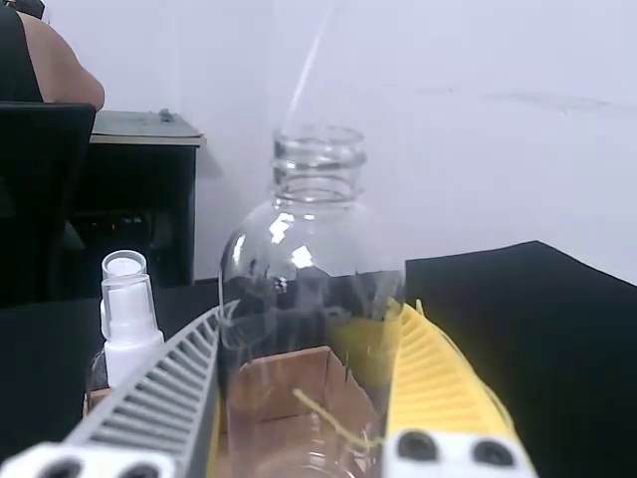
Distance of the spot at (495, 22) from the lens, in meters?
0.881
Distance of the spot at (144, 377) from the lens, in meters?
0.095
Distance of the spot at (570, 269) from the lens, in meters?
0.710
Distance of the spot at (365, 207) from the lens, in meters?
1.249
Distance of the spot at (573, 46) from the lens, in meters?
0.752
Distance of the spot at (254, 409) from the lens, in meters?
0.104
